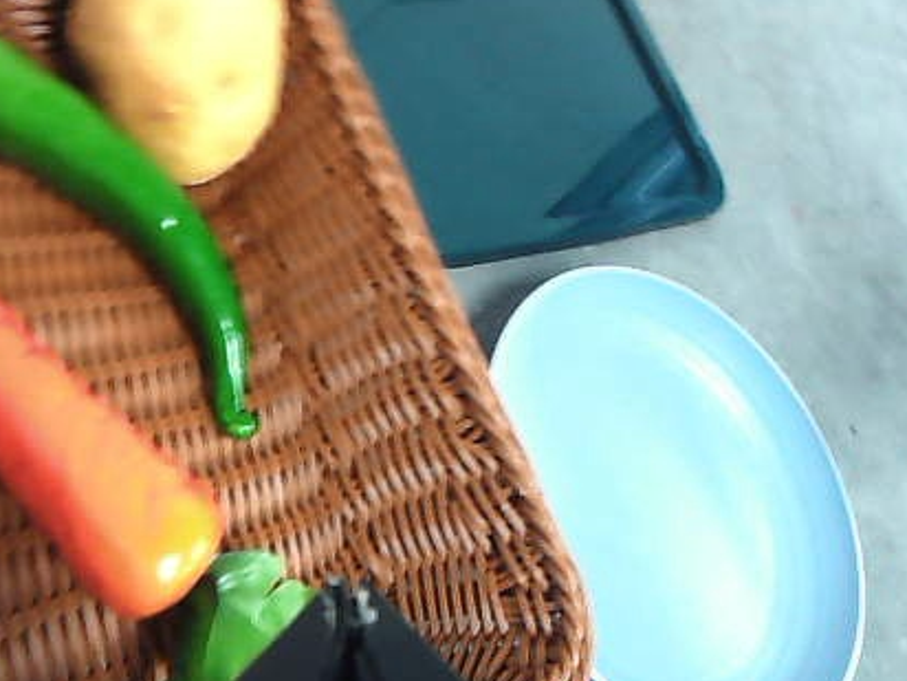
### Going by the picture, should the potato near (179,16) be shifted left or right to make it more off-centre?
Left

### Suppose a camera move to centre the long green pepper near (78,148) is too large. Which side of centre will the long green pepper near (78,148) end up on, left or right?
Right

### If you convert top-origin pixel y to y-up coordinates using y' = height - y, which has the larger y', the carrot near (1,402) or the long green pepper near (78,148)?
The long green pepper

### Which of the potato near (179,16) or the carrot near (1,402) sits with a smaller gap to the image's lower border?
The carrot

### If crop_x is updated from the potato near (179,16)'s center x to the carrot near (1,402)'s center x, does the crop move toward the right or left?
Left

